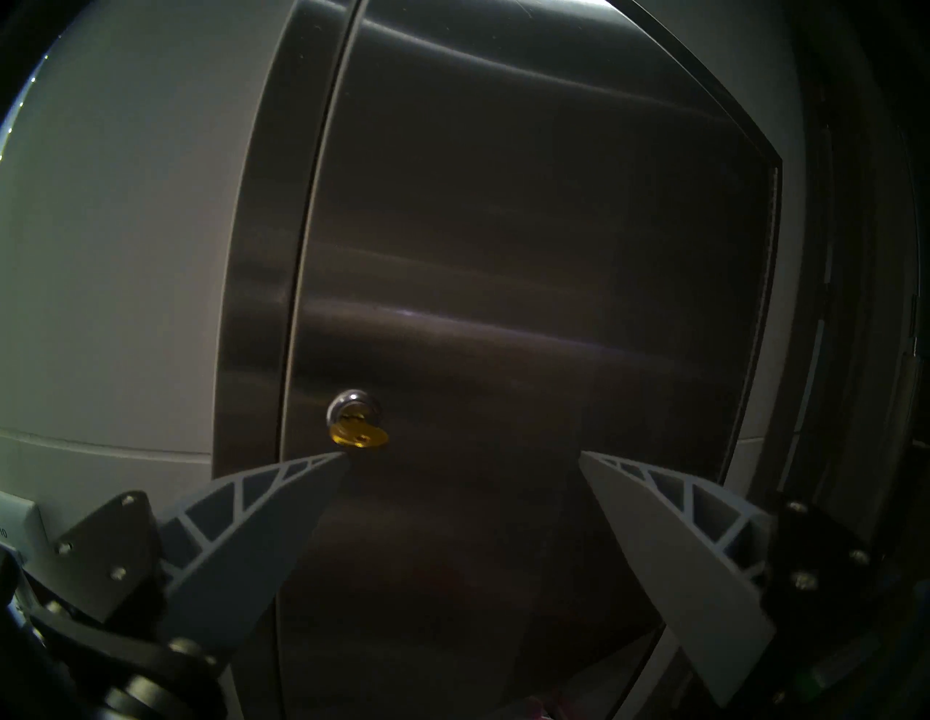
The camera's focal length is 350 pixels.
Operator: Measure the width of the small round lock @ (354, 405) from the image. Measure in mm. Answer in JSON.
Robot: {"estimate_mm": 22}
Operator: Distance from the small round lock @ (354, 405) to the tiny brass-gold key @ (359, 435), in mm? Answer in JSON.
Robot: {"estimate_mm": 14}
